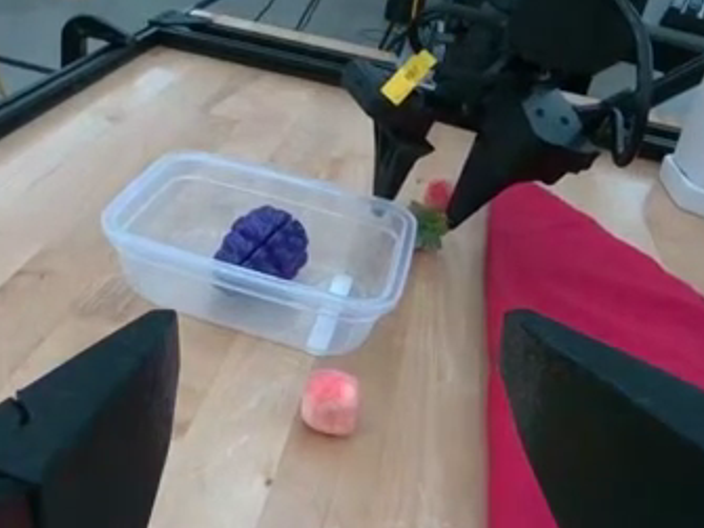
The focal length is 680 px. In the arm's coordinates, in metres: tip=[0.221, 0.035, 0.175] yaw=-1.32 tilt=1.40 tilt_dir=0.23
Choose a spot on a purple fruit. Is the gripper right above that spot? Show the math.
Purple fruit: pixel (265, 245)
Going straight down, the gripper lands: below the picture
Offset right in the picture ~ -0.001 m
Offset up in the picture ~ 0.255 m
Picture right, in the arm's axes = (cos(yaw), sin(yaw)) = (cos(-1.32), sin(-1.32)) = (0.248, -0.969)
Picture up, in the arm's axes = (-sin(yaw), cos(yaw)) = (0.969, 0.248)
Move = offset right * picture right + offset up * picture up = -0.001 * (0.248, -0.969) + 0.255 * (0.969, 0.248) = (0.247, 0.064) m
New position = tip + move = (0.221, 0.035) + (0.247, 0.064) = (0.468, 0.099) m
Length of the move = sqrt(0.247**2 + 0.064**2) = 0.255 m
Lined up (within 0.02 m)? 0.255 >= 0.02, so no
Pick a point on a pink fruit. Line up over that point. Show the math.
Pink fruit: pixel (330, 398)
Going straight down, the gripper lands: below the picture
Offset right in the picture ~ 0.036 m
Offset up in the picture ~ 0.157 m
Picture right, in the arm's axes = (cos(yaw), sin(yaw)) = (cos(-1.32), sin(-1.32)) = (0.248, -0.969)
Picture up, in the arm's axes = (-sin(yaw), cos(yaw)) = (0.969, 0.248)
Move = offset right * picture right + offset up * picture up = 0.036 * (0.248, -0.969) + 0.157 * (0.969, 0.248) = (0.161, 0.004) m
New position = tip + move = (0.221, 0.035) + (0.161, 0.004) = (0.382, 0.039) m
Length of the move = sqrt(0.161**2 + 0.004**2) = 0.161 m
Lined up to begin with (within 0.02 m)? 0.161 >= 0.02, so no
